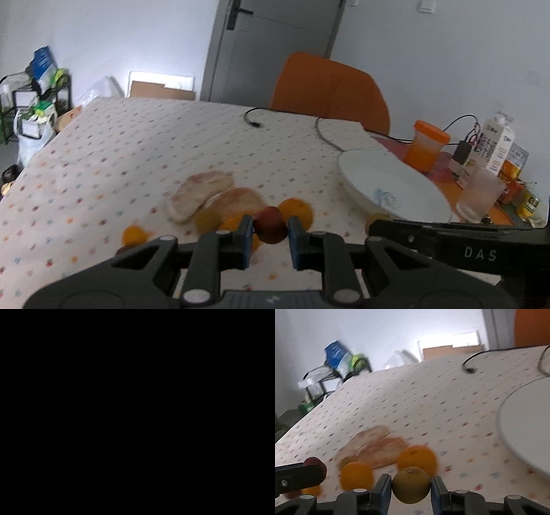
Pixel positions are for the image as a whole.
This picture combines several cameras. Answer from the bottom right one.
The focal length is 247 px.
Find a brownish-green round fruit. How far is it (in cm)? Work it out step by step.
Location: (411, 485)
Endpoints: (411, 467), (411, 504)
Size in pixels = 504 - 467 = 37 px
Physical size ≈ 2.0 cm
Distance from the camera = focal length · physical size / size in pixels = 247 · 2.0 / 37 = 13.4 cm
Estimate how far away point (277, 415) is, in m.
2.61
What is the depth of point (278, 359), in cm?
232.6
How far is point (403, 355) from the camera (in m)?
1.78
